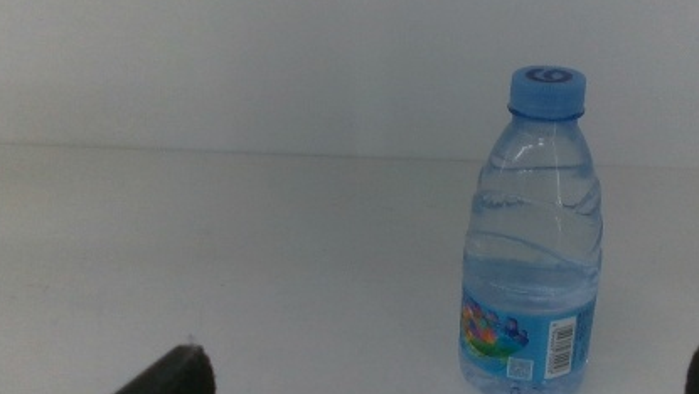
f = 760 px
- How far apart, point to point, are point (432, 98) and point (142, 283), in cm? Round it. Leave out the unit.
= 27
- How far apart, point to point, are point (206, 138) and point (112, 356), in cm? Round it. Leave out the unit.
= 28
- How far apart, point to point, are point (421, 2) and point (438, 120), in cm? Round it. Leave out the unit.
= 10
